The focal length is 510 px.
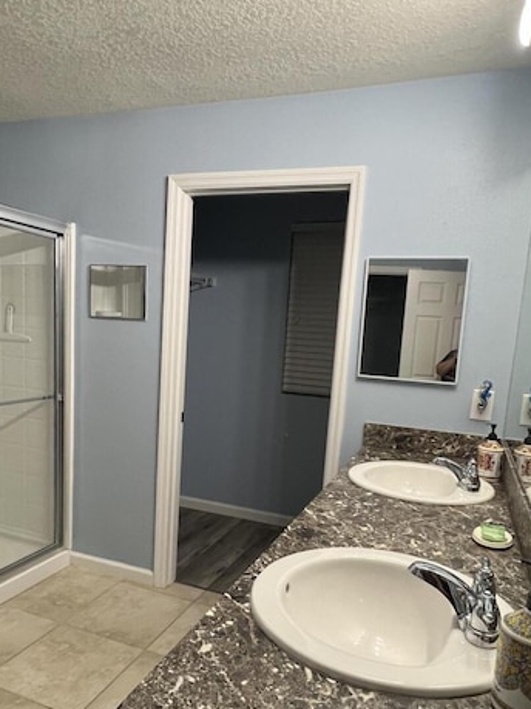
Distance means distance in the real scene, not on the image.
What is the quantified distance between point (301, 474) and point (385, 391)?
4.90ft

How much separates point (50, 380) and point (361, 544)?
207 centimetres

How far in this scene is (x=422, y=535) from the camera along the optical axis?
47.6 inches

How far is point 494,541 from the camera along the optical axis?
1.15 m

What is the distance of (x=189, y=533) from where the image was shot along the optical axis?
10.7ft

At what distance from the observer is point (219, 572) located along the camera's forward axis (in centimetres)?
274

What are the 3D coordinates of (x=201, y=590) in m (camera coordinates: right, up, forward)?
(-0.34, -1.25, 2.52)

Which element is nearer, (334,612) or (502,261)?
(334,612)

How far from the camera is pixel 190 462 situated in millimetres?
3756

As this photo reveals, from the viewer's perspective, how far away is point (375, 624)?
101cm

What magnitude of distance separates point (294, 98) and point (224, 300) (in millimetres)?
1589

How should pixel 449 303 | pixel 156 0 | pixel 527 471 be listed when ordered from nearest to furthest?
pixel 527 471 < pixel 156 0 < pixel 449 303

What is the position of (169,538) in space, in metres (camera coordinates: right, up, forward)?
(-0.50, -0.97, 2.53)

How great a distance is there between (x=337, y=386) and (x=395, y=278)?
0.50 metres

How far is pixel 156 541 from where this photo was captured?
8.23ft

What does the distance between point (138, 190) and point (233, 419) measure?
5.63 feet

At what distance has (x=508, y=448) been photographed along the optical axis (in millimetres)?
1632

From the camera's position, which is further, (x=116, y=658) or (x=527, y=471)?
(x=116, y=658)

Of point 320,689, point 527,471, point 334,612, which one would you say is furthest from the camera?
point 527,471

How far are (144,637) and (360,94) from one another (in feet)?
7.96

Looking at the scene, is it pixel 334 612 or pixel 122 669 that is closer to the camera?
pixel 334 612

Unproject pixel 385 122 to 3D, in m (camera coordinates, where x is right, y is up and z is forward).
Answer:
(0.46, 0.88, 2.16)

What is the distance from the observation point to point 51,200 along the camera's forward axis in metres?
2.69
